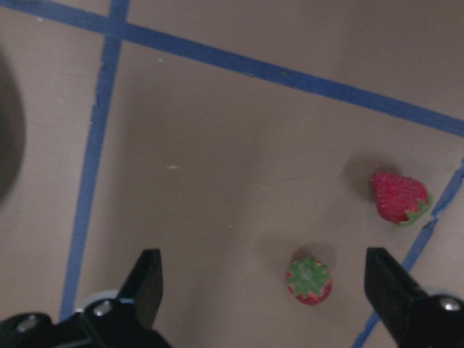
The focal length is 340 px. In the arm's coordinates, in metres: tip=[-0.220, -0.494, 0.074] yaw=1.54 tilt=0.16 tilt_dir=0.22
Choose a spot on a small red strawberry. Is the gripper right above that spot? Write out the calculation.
Small red strawberry: pixel (403, 199)
Going straight down, the gripper lands at: (252, 191)
Error right in the picture ≈ 0.090 m
Error up in the picture ≈ 0.003 m
Picture right, in the arm's axes = (cos(yaw), sin(yaw)) = (cos(1.54), sin(1.54)) = (0.031, 1.000)
Picture up, in the arm's axes = (-sin(yaw), cos(yaw)) = (-1.000, 0.031)
Move = error right × picture right + error up × picture up = 0.090 × (0.031, 1.000) + 0.003 × (-1.000, 0.031) = (0.000, 0.090) m
Goal = tip + move = (-0.220, -0.494) + (0.000, 0.090) = (-0.220, -0.404) m
Length of the move = √(0.000² + 0.090²) = 0.090 m
Lined up (within 0.02 m)? 0.090 ≥ 0.02, so no
